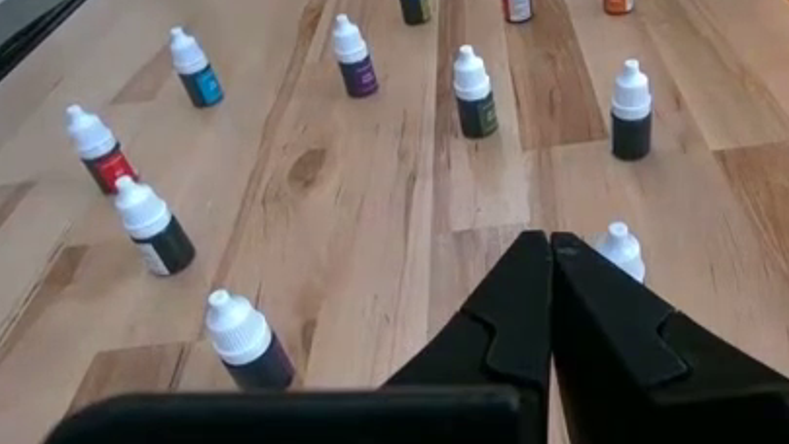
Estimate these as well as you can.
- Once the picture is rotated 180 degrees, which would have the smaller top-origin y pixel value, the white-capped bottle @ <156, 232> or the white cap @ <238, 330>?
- The white cap
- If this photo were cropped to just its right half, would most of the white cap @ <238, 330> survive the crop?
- No
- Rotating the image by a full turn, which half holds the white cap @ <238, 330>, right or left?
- Left
